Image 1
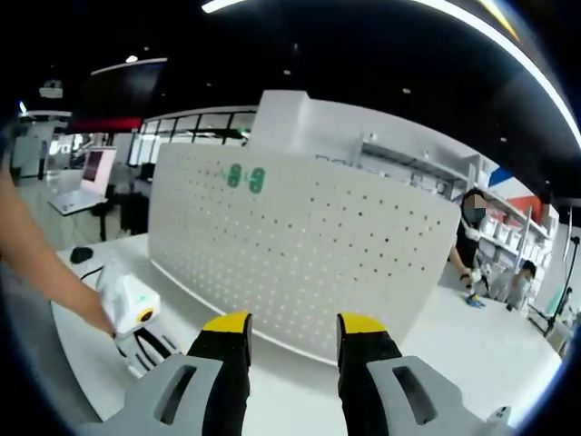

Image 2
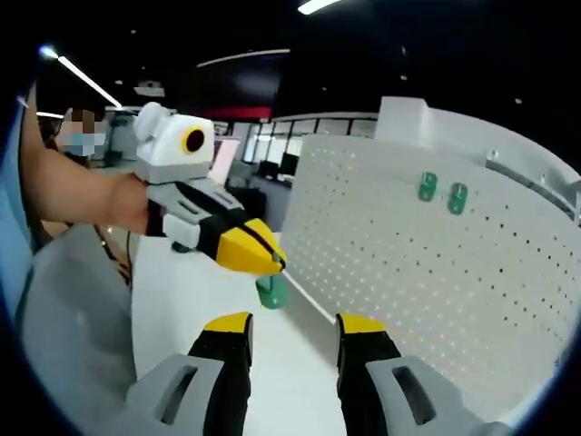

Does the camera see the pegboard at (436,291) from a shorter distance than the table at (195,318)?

Yes.

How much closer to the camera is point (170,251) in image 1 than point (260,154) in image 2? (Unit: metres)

4.94 meters.

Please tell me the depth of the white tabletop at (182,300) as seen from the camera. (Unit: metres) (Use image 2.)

0.32 meters.

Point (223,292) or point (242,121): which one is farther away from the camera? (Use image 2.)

Point (242,121).

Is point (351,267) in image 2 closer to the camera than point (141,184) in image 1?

Yes.

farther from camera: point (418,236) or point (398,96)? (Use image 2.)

Point (398,96).

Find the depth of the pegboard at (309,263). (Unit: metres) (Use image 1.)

0.31 meters.

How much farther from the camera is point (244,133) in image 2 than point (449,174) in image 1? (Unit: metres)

3.30 meters.

